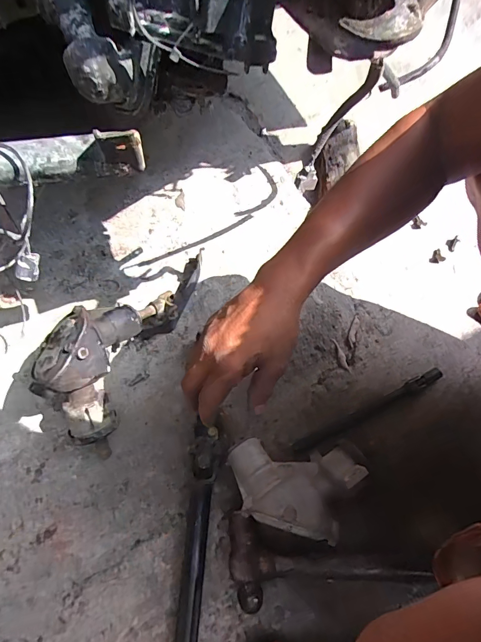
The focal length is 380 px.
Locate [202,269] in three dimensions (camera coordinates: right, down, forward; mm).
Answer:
(-66, -91, 661)

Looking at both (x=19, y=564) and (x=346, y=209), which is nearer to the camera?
(x=346, y=209)

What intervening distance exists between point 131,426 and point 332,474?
28.8 cm

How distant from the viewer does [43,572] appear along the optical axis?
18.64 inches

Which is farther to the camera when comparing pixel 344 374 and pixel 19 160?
pixel 344 374

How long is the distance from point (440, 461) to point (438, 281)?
1.051ft

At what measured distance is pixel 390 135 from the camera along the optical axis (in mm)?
366

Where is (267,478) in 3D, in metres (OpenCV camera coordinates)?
(0.034, 0.199, 0.476)

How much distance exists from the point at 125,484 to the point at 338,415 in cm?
32.6

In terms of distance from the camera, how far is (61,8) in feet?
1.063

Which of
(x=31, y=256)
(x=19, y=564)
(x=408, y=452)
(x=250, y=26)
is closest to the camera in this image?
(x=250, y=26)

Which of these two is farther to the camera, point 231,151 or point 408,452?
point 231,151

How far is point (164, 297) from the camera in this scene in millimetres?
605

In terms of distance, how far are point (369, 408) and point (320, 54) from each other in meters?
0.466

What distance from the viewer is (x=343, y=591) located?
49.4 cm

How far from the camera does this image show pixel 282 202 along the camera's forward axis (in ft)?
2.393

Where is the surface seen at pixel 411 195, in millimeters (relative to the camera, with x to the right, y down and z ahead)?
(167, -122, 366)

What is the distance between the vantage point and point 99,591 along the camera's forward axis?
1.622 feet

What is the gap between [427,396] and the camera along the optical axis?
1.951 feet

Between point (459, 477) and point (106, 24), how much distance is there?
2.270 ft

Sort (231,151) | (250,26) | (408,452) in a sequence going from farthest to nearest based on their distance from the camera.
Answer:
(231,151), (408,452), (250,26)

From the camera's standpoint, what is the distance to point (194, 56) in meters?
0.329

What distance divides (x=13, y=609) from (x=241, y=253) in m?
0.593
